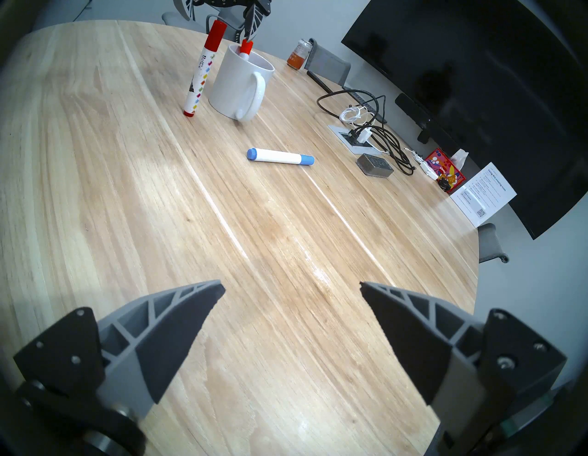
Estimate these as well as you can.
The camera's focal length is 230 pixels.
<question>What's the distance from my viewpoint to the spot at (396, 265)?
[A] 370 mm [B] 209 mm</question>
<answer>A</answer>
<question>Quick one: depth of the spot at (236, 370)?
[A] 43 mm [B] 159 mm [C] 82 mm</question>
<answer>B</answer>
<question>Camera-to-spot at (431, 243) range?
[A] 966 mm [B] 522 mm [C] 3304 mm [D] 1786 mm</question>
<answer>B</answer>
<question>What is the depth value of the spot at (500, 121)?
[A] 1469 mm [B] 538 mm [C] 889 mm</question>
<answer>C</answer>
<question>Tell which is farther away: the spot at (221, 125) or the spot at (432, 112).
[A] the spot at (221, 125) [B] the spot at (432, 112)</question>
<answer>B</answer>
